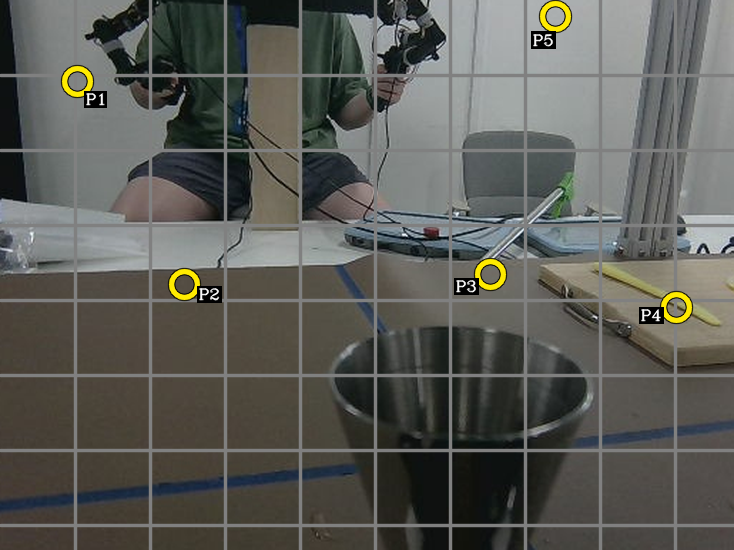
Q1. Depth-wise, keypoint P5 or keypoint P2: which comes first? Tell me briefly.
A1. Keypoint P2 is in front.

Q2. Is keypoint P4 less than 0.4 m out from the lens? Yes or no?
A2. no

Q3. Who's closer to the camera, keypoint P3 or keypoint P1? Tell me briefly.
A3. Looks like keypoint P3.

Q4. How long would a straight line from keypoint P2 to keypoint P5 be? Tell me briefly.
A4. The distance is about 2.50 m.

